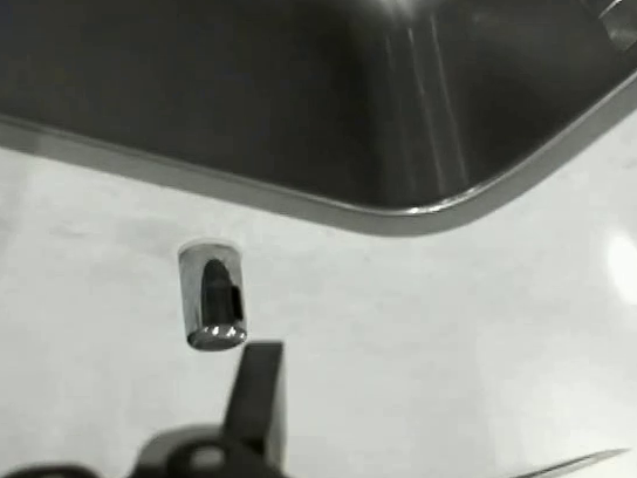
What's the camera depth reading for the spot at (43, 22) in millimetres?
523 millimetres
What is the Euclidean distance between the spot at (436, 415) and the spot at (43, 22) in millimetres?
628 millimetres
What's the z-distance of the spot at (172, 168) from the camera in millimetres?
535 millimetres
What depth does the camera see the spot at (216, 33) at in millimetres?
594 millimetres
